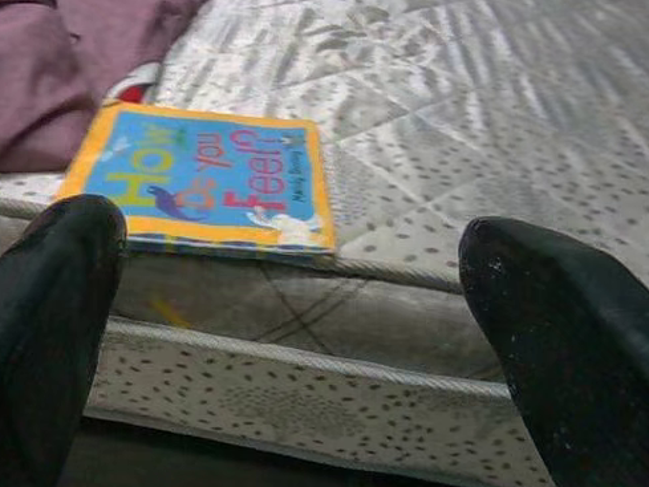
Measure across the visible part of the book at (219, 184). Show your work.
Actual size: about 19.3 cm
Edge pixels: (69, 169), (327, 195)
Size in the image = sqrt((327 - 69)^2 + (195 - 169)^2) = 259 px
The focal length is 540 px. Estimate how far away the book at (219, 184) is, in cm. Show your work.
Distance = focal length * actual size / size in the image = 540 * 19.3 / 259 = 40.2 cm
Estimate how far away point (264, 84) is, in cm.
54.8
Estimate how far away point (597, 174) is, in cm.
46.2
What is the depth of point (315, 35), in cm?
65.4
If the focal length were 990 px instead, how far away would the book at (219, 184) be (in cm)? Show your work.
Distance = focal length * actual size / size in the image = 990 * 19.3 / 259 = 73.8 cm
